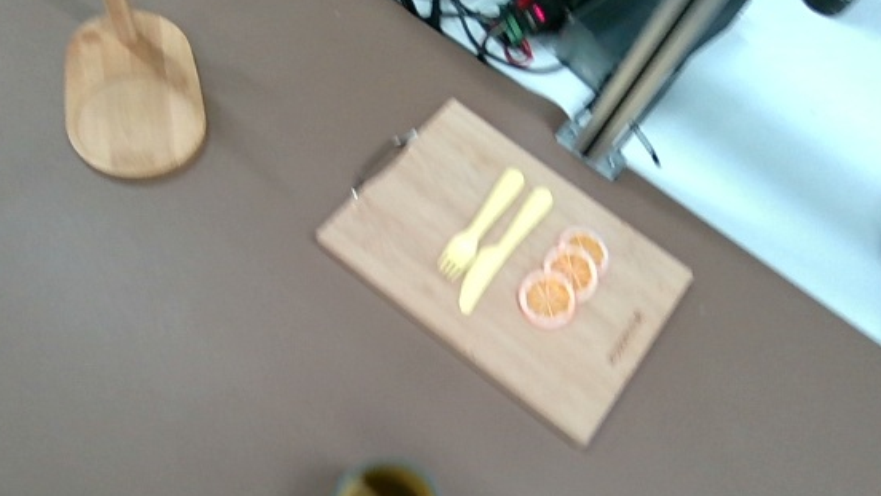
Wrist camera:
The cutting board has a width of 32 centimeters.
